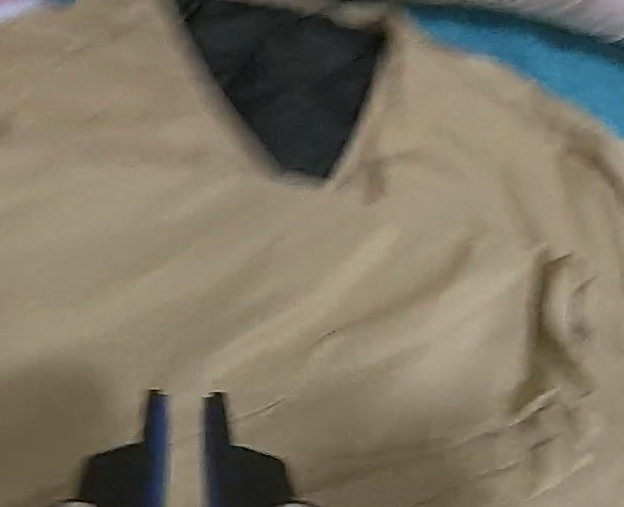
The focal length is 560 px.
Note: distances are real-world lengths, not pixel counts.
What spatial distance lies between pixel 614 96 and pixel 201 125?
0.363 m

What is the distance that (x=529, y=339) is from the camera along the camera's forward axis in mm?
266

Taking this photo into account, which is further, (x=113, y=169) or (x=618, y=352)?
(x=618, y=352)

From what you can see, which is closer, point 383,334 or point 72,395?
point 72,395

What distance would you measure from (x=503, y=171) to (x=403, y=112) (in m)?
0.067

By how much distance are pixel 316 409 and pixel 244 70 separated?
0.163m

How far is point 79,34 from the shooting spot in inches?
8.97

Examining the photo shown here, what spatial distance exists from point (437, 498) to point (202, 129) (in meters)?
0.191

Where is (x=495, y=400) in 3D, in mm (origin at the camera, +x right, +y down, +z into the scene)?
(89, 67, 248)

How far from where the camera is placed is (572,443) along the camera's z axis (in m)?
0.253

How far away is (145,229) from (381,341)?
10.9 centimetres

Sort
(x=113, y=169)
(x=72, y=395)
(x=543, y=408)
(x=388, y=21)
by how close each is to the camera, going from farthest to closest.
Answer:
1. (x=388, y=21)
2. (x=543, y=408)
3. (x=113, y=169)
4. (x=72, y=395)

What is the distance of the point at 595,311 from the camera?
28.9 cm

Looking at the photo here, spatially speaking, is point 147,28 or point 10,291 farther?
point 147,28

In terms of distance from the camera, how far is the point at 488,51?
363 mm

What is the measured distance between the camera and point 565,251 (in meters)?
0.301

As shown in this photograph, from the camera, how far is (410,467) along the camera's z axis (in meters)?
0.225

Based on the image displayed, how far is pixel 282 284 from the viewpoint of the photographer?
9.03 inches

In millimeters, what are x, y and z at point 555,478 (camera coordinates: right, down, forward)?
(127, 107, 245)

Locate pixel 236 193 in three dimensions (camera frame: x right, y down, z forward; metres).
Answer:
(-0.031, -0.025, 0.233)

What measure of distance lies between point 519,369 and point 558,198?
4.45 inches

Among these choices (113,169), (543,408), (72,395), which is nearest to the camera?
(72,395)

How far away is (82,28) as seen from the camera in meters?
0.228
